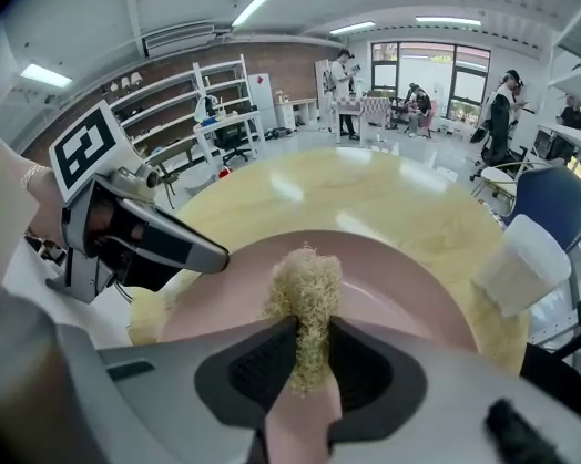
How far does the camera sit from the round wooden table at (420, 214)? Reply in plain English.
Estimated at 19.8 centimetres.
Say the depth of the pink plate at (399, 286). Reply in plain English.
About 13.4 centimetres.
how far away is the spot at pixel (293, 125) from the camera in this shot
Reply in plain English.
Its depth is about 428.9 centimetres.
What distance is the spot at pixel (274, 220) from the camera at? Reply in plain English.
The depth is 24.8 centimetres.
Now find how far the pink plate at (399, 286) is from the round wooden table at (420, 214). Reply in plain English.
Roughly 13.2 centimetres.
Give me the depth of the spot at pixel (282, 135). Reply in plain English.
About 390.4 centimetres from the camera.
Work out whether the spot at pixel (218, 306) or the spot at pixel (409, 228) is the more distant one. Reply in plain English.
The spot at pixel (409, 228).
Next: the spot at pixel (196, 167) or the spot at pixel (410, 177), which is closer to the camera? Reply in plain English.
the spot at pixel (410, 177)
